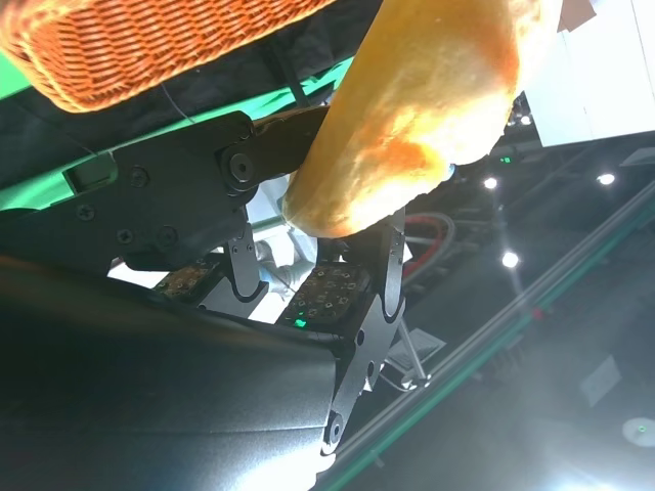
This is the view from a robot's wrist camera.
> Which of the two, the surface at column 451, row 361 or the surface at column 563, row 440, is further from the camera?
the surface at column 451, row 361
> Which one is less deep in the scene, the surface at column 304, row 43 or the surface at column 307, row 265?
the surface at column 304, row 43
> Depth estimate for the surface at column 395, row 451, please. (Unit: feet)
approx. 9.1 feet
